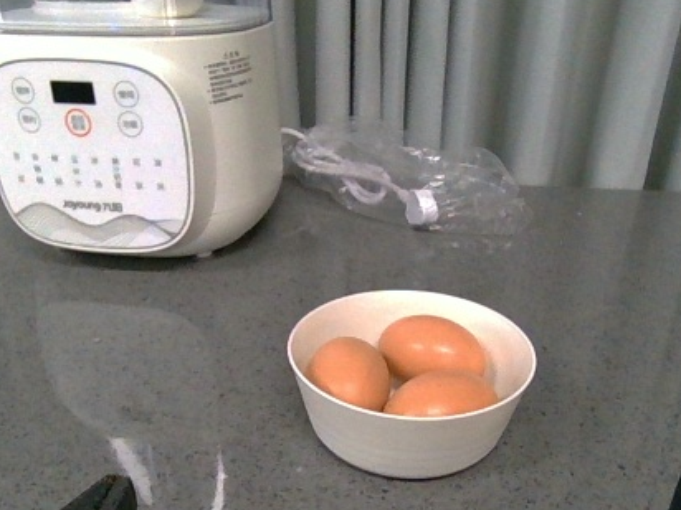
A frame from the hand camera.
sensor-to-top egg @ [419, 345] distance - 33.9cm
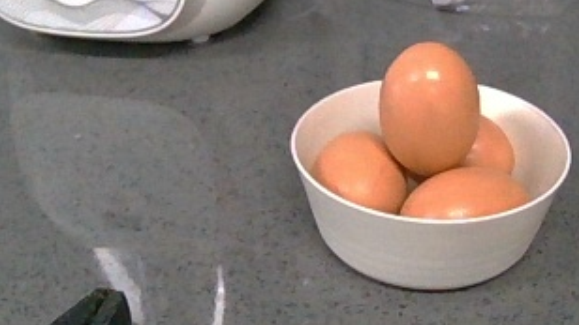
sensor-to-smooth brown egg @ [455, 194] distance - 29.5cm
